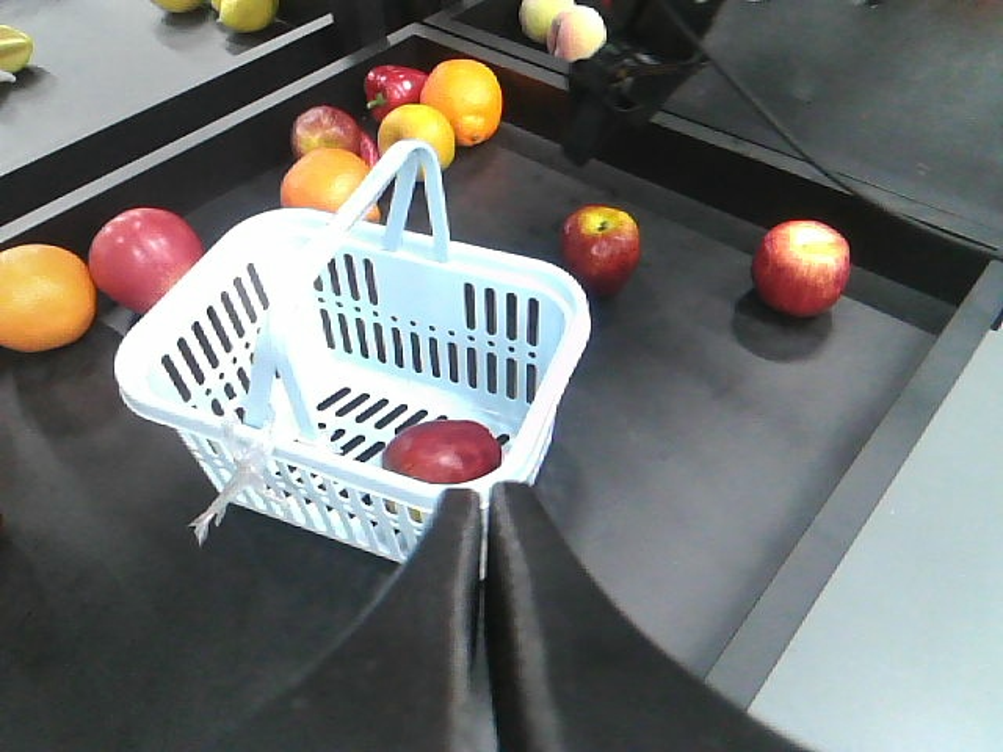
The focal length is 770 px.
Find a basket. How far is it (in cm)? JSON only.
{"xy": [322, 332], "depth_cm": 64.5}
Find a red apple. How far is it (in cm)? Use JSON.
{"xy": [803, 257], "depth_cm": 63.4}
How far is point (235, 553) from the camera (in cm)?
55.3
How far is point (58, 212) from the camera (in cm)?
72.5
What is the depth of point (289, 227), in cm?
57.7
